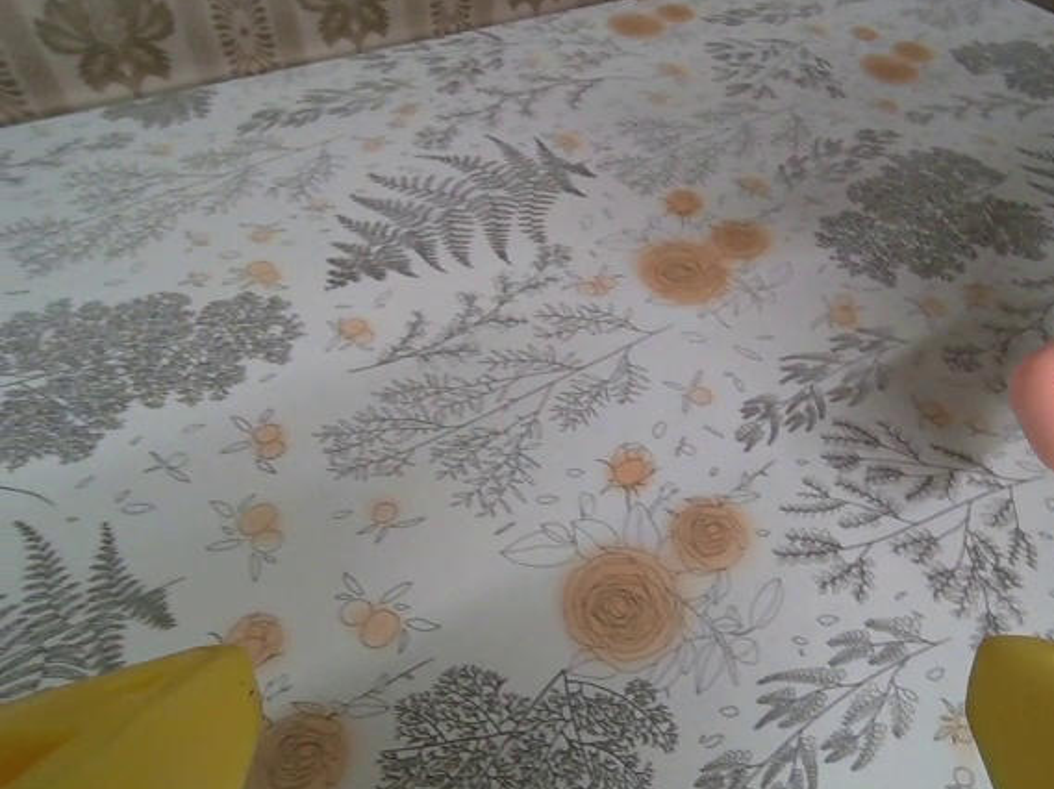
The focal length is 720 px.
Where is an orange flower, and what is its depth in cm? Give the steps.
Position in the image: (623, 612)
Edges: (581, 565), (666, 650)
Apparent span = sqrt((666 - 581)**2 + (650 - 565)**2) = 120 px
Physical span ~ 4.0 cm
Distance from the camera = focal length * physical span / apparent span = 720 * 4.0 / 120 = 24.0 cm
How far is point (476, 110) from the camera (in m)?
0.427
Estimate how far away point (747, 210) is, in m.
0.384
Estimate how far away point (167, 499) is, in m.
0.250
